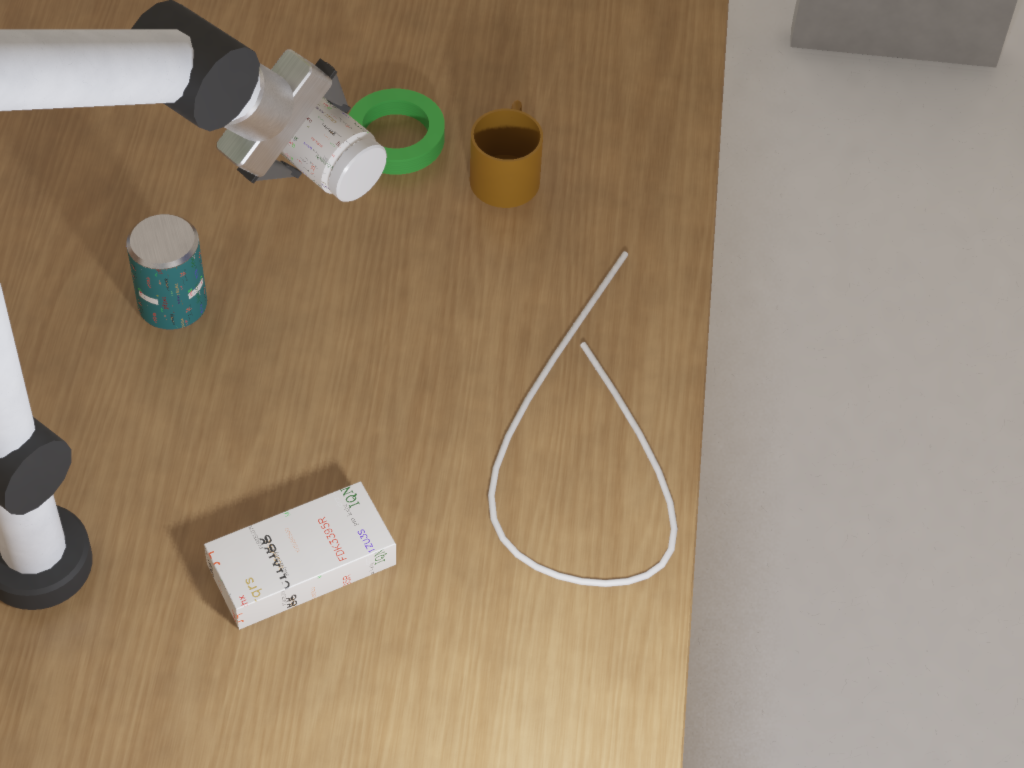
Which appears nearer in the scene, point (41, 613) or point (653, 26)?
point (41, 613)

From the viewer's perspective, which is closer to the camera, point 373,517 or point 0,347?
point 0,347

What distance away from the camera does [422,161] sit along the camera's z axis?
2.299 metres

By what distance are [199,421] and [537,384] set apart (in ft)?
1.156

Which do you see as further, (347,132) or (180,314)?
(180,314)

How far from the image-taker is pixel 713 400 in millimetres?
3151

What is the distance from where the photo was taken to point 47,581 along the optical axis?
6.347 feet

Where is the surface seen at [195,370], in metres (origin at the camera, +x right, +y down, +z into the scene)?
(-0.332, -0.014, 2.131)

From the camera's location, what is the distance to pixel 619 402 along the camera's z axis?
2.118 meters

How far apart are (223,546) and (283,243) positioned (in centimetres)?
41.8

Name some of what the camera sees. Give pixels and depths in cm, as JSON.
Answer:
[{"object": "jar", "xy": [336, 152], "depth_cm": 193.5}]

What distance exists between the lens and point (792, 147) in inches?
136.71

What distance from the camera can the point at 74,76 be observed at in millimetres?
1564

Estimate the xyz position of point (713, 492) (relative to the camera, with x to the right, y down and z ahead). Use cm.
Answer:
(30.3, 16.3, 305.0)

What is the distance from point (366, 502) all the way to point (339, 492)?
0.096 feet

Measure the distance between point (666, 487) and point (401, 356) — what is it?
319mm

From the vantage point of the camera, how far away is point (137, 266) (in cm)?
208.4

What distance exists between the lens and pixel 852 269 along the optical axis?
331.7 centimetres
